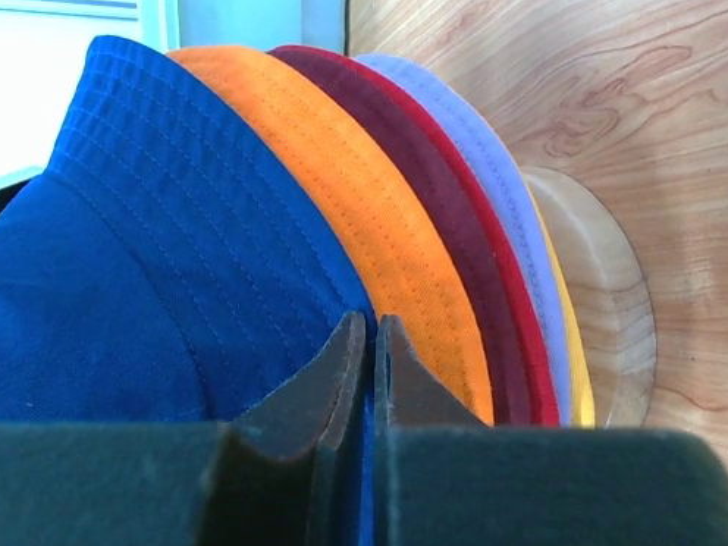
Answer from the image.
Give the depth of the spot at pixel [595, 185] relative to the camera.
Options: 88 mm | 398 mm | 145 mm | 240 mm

240 mm

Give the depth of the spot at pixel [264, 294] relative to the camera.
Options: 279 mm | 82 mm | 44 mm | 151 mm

151 mm

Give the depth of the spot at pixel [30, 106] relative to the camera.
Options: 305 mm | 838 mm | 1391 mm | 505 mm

838 mm

